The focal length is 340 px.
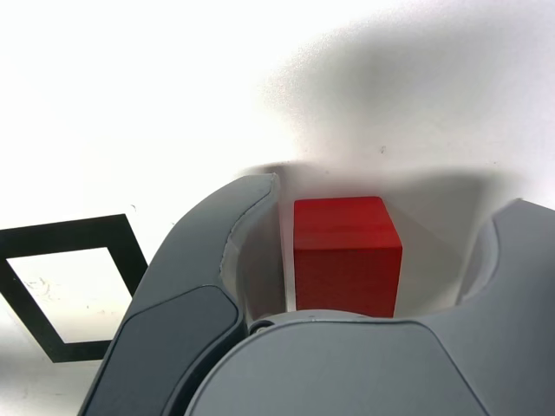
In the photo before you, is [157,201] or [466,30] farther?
[157,201]

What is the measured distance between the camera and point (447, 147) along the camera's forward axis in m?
0.144

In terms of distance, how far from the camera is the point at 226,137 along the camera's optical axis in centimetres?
14.6

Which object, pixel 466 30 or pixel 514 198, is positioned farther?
pixel 514 198

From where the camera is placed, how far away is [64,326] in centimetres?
21.2

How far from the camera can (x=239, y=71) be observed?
133 mm

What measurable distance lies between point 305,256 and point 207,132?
0.068 m

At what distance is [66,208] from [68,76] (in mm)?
65

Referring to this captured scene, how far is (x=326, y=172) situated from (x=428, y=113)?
4.8cm

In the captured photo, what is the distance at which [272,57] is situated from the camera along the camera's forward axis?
130 millimetres

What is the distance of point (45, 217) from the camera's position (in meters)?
0.172

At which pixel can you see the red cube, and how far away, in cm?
(347, 256), 12.2 cm

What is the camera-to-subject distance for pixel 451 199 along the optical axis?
0.155 m

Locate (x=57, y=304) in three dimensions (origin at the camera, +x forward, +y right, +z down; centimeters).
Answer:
(20.2, -13.1, 5.8)

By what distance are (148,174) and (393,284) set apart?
116 mm

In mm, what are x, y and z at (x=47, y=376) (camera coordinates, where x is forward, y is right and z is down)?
(239, -162, 120)

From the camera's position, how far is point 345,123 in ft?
0.462

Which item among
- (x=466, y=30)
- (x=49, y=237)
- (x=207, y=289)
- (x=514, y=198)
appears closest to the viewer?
(x=207, y=289)
